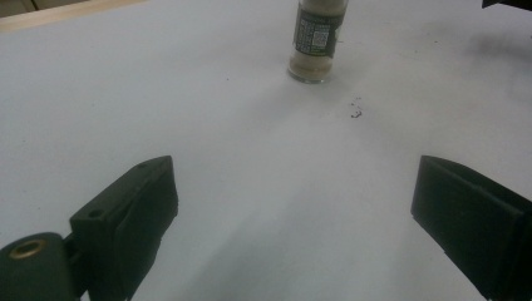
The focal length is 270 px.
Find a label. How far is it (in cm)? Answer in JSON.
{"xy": [316, 34], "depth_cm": 21.0}
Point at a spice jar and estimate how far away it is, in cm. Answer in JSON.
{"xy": [320, 13], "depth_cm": 19.9}
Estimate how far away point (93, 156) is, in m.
0.172
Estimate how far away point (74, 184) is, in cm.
15.7
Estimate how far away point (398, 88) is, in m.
0.252
